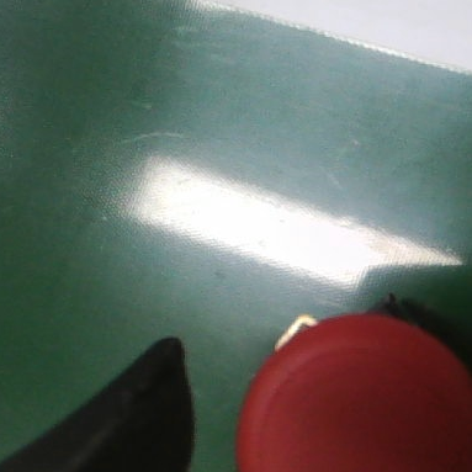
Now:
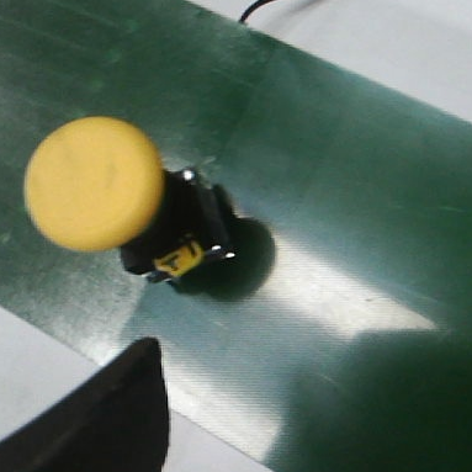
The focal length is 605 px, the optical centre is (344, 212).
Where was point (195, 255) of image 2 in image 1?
moved
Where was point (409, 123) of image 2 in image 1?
[352, 74]
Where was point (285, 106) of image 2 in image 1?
[184, 76]
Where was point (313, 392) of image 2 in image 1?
hidden
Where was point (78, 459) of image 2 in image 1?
on the gripper
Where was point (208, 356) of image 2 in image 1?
hidden
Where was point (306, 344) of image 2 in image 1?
hidden
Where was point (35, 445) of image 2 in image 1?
on the gripper
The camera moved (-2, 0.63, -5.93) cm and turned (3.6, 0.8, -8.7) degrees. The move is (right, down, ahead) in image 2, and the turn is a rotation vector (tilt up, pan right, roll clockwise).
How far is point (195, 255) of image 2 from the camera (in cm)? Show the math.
In image 1: it moved, so can't triangulate
Depth ~ 19.4 cm
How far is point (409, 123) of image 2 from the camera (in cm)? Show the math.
In image 1: (352, 74)
Lens distortion: small
Without the rotation = (352, 74) rotated by (-3.6, -0.8, 8.7) degrees = (361, 115)
Parallax in x = 361 - 409 = -48 px
Pixels from centre = 361 - 344 = 17 px
Depth = (focal length * move right - pixels from centre * move ahead) / parallax = (605 * (-2) - 17 * (-5.93)) / (-48) = (-1210 - (-100.81)) / (-48) = -1109.19 / (-48) = 23.1 cm
